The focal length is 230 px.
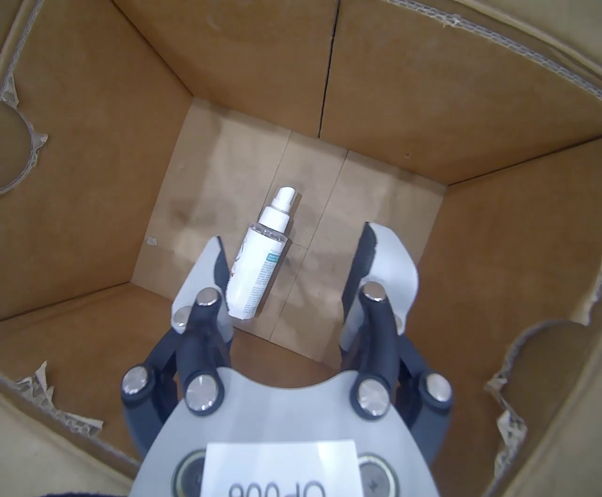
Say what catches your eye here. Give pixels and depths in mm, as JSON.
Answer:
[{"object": "white spray bottle", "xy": [258, 268], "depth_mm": 207}]

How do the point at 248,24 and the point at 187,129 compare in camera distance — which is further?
the point at 187,129

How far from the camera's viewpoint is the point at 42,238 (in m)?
0.141

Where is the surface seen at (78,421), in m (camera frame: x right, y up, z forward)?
(-0.106, -0.090, 0.101)

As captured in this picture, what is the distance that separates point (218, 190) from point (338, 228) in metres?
0.133

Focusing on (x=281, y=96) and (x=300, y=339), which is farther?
(x=300, y=339)

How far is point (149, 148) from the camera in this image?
206 mm

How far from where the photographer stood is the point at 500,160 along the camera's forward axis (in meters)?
0.150

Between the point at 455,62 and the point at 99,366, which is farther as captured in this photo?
the point at 99,366

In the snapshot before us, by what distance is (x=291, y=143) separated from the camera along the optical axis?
0.754 feet

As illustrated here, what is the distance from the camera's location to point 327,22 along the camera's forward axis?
0.331 feet

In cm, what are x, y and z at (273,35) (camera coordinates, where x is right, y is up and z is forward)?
(-1.1, 11.5, 12.0)

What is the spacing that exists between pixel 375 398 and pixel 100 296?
0.822 feet

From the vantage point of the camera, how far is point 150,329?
19.0cm

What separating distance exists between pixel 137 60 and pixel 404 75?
0.622 ft

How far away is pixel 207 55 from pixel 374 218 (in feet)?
0.661

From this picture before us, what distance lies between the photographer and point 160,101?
0.197 metres

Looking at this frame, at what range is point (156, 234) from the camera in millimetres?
243
